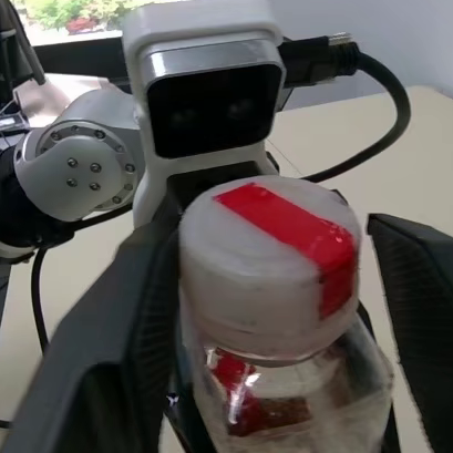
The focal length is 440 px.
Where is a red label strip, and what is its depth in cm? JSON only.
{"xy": [321, 242], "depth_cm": 8.4}
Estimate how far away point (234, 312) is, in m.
0.083
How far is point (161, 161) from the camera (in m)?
0.153
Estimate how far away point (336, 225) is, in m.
0.088
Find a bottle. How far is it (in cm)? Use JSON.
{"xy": [285, 254], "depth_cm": 8.2}
